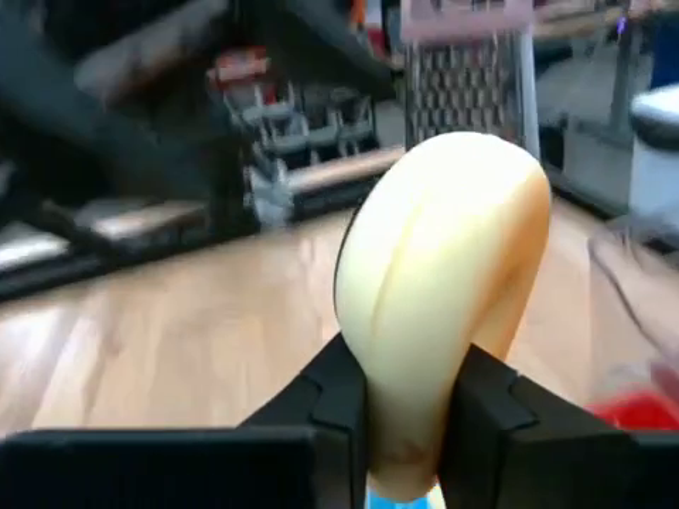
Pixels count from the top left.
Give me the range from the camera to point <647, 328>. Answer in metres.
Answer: About 0.331m.
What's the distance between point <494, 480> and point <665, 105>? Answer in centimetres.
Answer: I get 179.4cm.
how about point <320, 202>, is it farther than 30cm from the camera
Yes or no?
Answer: yes
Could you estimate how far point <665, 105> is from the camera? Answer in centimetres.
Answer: It's roughly 144.0cm from the lens.
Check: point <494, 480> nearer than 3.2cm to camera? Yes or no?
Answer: no
